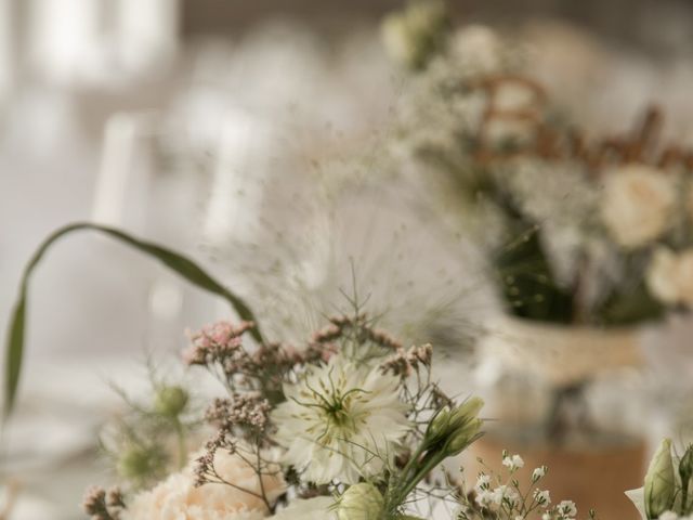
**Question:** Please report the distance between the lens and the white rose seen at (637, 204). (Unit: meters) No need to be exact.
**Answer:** It's roughly 0.86 meters from the lens.

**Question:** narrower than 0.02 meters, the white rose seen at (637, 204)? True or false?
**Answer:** False

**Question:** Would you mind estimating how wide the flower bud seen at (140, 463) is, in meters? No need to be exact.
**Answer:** The flower bud seen at (140, 463): about 0.02 meters.

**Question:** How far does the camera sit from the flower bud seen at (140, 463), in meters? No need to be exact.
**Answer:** Maybe 0.65 meters.

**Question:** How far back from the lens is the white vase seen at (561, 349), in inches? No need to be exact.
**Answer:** Looks like 35 inches.

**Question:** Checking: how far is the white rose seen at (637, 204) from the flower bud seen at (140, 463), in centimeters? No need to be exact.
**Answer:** Looks like 33 centimeters.

